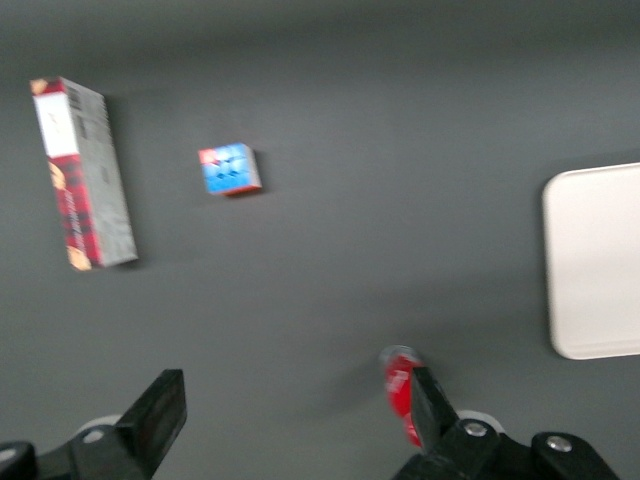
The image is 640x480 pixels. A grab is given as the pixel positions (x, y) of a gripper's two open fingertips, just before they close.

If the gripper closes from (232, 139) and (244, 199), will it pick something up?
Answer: Yes

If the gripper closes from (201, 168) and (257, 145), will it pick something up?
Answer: Yes

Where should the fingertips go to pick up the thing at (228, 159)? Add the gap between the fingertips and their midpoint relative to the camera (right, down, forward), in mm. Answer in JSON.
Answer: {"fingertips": [[229, 144], [237, 196]], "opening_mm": 70, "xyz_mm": [-121, -101, 525]}

